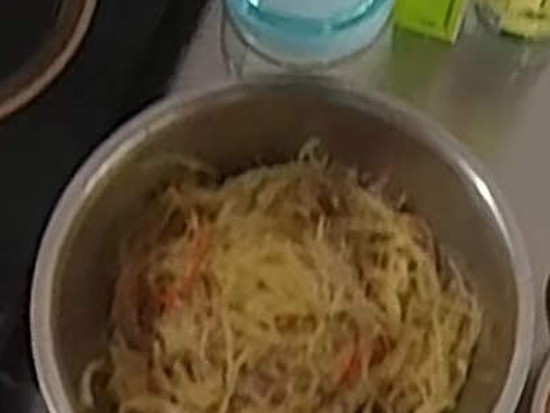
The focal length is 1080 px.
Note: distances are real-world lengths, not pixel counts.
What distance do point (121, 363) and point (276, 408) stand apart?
9.4cm

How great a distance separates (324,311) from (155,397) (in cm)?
10.5

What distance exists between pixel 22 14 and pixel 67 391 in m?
0.246

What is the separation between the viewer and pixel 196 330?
58.1 cm

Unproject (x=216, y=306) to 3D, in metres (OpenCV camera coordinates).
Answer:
(-0.031, 0.054, 0.581)

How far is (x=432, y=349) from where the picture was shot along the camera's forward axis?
591 mm

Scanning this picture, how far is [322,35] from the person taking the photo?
23.20 inches

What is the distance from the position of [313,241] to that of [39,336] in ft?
0.510

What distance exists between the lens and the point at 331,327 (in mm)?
569

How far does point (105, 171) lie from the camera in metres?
0.587

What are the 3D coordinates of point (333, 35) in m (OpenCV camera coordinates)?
(0.032, -0.093, 0.592)

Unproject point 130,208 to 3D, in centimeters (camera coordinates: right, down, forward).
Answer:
(-8.3, 0.1, 62.7)

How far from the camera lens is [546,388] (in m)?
0.563

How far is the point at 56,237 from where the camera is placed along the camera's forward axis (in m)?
0.574

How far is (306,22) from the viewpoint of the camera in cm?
58.8

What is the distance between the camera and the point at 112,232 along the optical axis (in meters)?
0.622

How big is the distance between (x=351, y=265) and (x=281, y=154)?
9.2 cm

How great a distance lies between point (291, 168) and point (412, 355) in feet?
0.445
